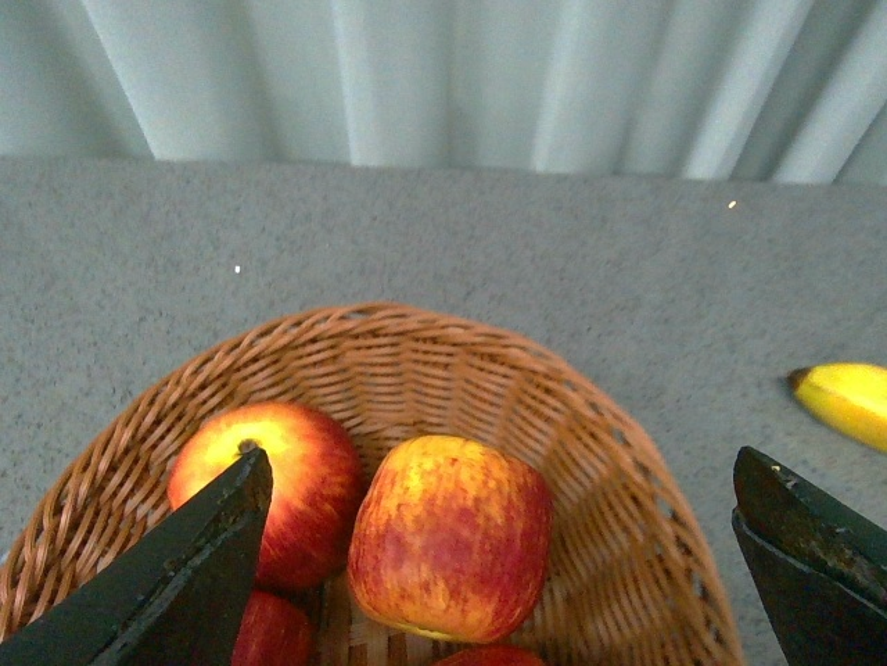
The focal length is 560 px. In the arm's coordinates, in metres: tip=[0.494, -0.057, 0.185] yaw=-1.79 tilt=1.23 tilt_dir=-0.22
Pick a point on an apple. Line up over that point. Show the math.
Apple: pixel (452, 533)
Spot straight below the gripper: (466, 597)
Gap right in the image ≈ -0.005 m
Gap up in the image ≈ 0.017 m
Image right, in the arm's axes = (cos(yaw), sin(yaw)) = (cos(-1.79), sin(-1.79)) = (-0.217, -0.976)
Image up, in the arm's axes = (-sin(yaw), cos(yaw)) = (0.976, -0.217)
Move = gap right × image right + gap up × image up = -0.005 × (-0.217, -0.976) + 0.017 × (0.976, -0.217) = (0.018, 0.001) m
Target = tip + move = (0.494, -0.057) + (0.018, 0.001) = (0.512, -0.056) m
Length of the move = √(0.018² + 0.001²) = 0.018 m
Lined up already (within 0.02 m)? 0.018 < 0.02, so yes
